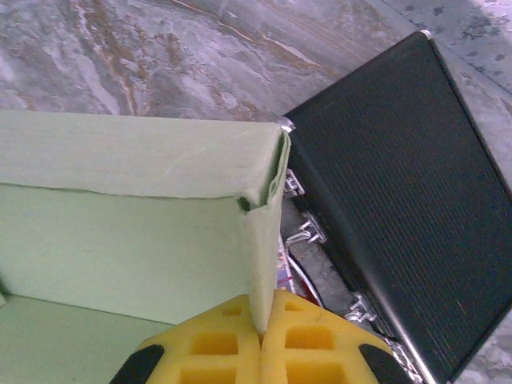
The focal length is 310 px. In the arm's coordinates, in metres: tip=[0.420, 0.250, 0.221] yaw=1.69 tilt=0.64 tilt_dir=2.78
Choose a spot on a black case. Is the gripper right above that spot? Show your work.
Black case: pixel (400, 184)
Spot straight below the gripper: (226, 285)
Gap right in the image ≈ 0.184 m
Gap up in the image ≈ 0.063 m
Image right, in the arm's axes = (cos(yaw), sin(yaw)) = (cos(1.69), sin(1.69)) = (-0.119, 0.993)
Image up, in the arm's axes = (-sin(yaw), cos(yaw)) = (-0.993, -0.119)
Move = gap right × image right + gap up × image up = 0.184 × (-0.119, 0.993) + 0.063 × (-0.993, -0.119) = (-0.084, 0.175) m
New position = tip + move = (0.420, 0.250) + (-0.084, 0.175) = (0.336, 0.425) m
Distance to move = √((-0.084)² + 0.175²) = 0.194 m
Lined up (within 0.02 m)? 0.194 ≥ 0.02, so no
